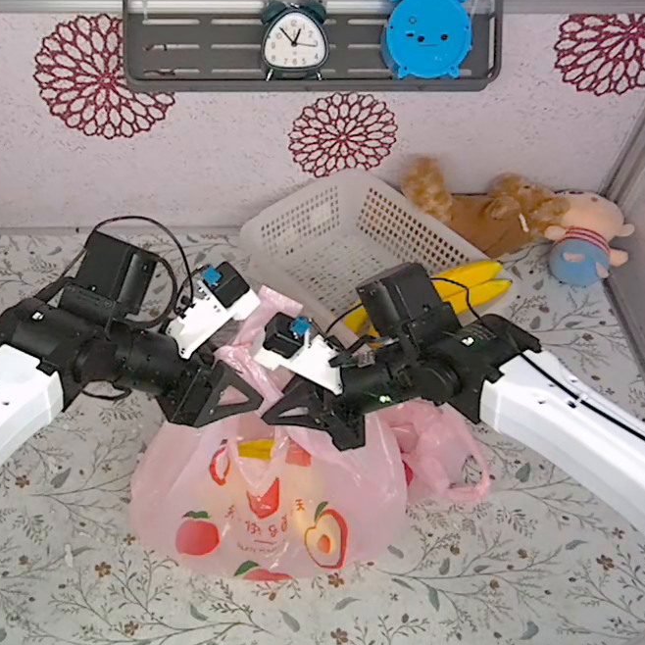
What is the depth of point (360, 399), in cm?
69.3
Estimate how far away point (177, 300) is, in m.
0.677
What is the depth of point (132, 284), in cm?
63.6
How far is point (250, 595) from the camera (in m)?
0.860
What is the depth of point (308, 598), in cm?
86.0
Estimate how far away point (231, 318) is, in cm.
67.8
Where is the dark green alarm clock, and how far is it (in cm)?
(295, 39), 91.8 cm
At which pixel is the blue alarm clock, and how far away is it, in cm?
(428, 32), 91.7 cm
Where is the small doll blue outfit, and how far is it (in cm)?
(581, 255), 112.5 cm
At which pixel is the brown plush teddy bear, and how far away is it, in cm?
(514, 207), 108.4 cm
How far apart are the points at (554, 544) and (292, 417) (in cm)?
40.5
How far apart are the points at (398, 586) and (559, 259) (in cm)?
57.4
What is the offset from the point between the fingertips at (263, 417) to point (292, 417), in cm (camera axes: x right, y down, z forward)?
3.0, -0.2, -1.1
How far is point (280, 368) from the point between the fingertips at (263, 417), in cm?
10.2
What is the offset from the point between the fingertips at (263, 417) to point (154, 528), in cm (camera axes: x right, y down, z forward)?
-11.9, 13.2, 4.4
